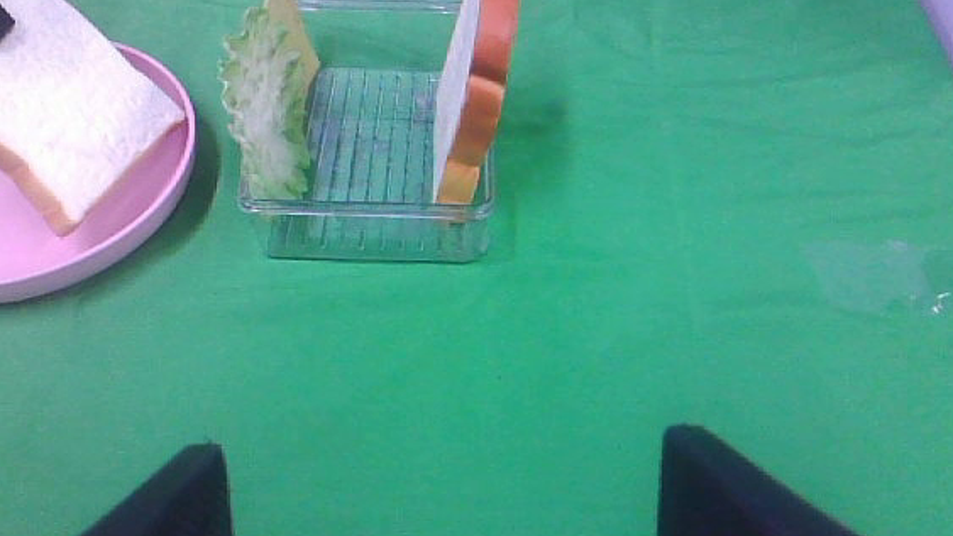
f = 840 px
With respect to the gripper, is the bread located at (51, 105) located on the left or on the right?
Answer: left
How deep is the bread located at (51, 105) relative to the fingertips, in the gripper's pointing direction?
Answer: 35.3 cm
